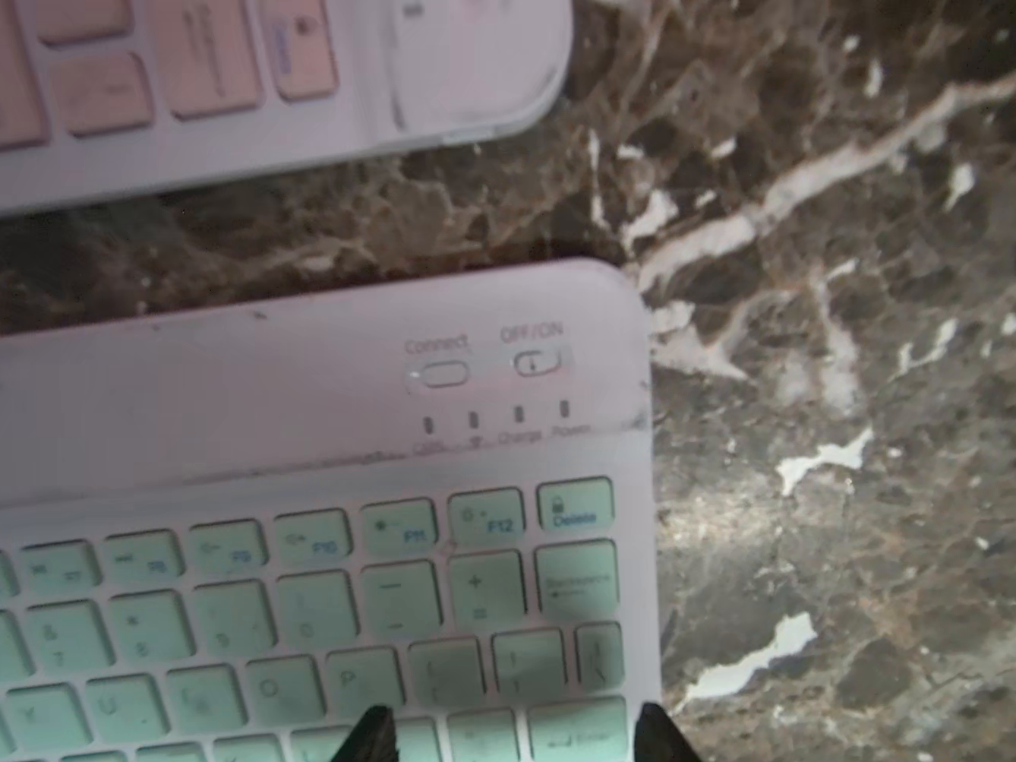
the pink keypad @ x=99, y=83 size along longest axis = 1.6 cm
distance from camera to the pink keypad @ x=99, y=83 = 8.3 cm
